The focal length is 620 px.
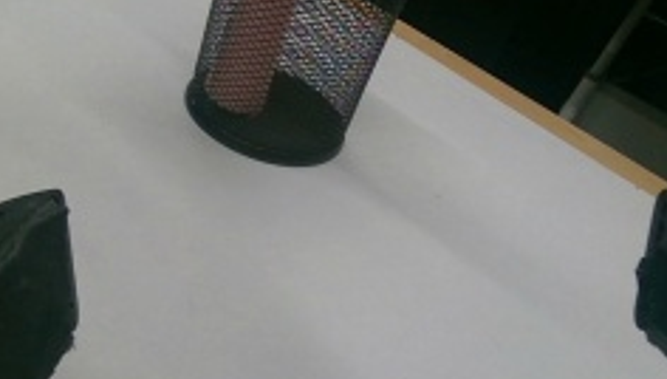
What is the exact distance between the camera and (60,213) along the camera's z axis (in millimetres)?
81

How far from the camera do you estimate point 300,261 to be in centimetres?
23.8

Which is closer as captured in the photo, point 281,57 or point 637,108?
point 281,57

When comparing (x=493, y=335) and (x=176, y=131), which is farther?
(x=176, y=131)

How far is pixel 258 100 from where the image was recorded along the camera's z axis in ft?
0.886

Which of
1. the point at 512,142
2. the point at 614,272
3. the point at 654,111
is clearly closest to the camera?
the point at 614,272

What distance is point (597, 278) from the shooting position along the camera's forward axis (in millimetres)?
310

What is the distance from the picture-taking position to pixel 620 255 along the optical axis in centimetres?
33.9

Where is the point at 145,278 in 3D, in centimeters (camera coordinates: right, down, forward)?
(-6.3, 3.0, 20.3)

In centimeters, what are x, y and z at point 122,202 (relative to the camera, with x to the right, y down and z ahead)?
(-7.9, 0.5, 22.8)

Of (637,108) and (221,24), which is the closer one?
(221,24)

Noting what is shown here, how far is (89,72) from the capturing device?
28.7 centimetres

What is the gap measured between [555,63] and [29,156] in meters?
1.646

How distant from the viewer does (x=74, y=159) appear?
23.5cm

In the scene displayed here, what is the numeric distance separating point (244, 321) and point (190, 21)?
0.763ft

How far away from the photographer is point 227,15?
0.843 ft

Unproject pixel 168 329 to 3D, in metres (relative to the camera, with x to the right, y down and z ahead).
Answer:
(-0.052, 0.044, 0.191)

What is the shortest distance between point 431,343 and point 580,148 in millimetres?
296

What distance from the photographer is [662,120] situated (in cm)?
160.9

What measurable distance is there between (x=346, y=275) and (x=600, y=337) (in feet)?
0.386

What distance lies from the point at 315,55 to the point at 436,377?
0.135m

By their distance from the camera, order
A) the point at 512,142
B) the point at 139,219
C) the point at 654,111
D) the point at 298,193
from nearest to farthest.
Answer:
the point at 139,219 < the point at 298,193 < the point at 512,142 < the point at 654,111

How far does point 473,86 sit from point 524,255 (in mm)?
192
